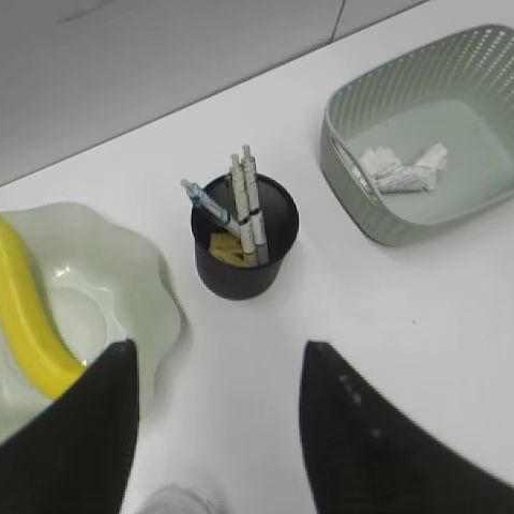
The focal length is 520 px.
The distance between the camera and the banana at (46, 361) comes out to 41.8 cm.
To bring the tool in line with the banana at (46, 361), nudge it left.
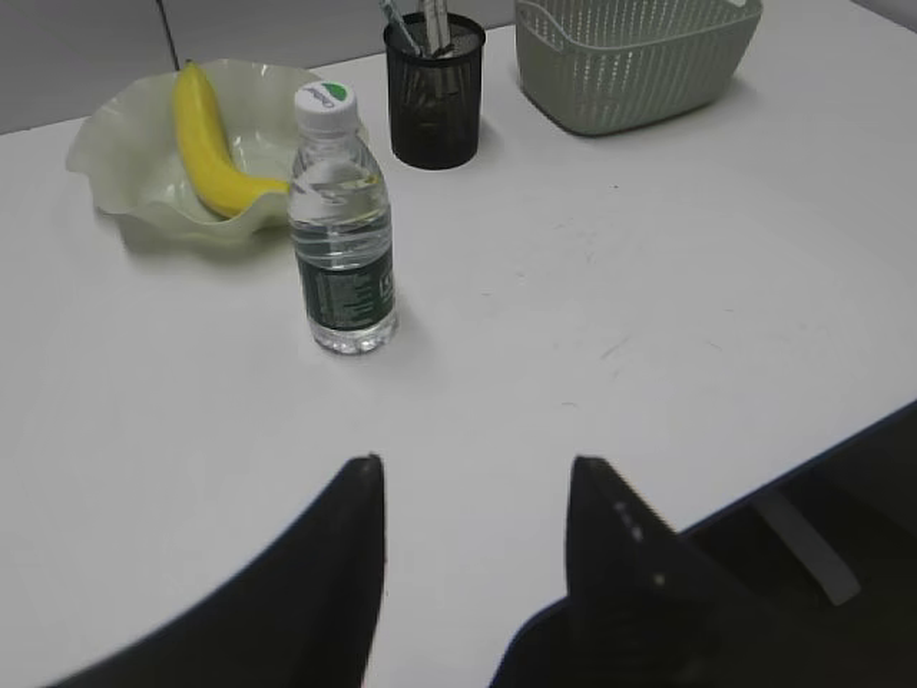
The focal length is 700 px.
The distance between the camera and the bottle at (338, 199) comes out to 36.5 cm.
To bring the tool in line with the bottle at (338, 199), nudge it left.
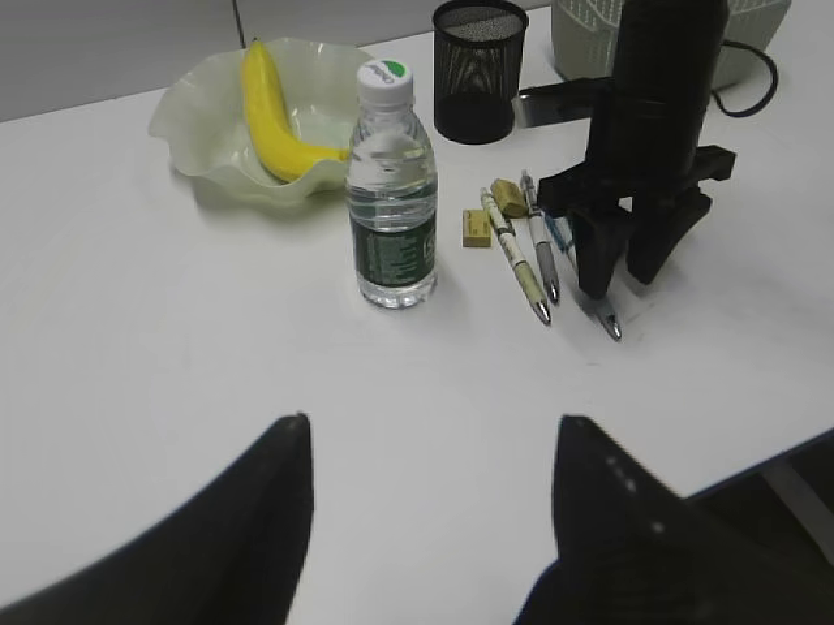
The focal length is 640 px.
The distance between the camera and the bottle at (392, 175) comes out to 37.0 cm.
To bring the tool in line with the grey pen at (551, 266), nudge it right.
